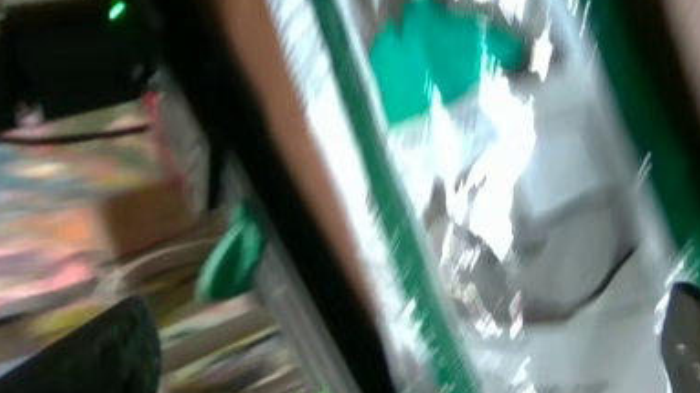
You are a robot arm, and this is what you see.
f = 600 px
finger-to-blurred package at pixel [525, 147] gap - 4.2 cm.
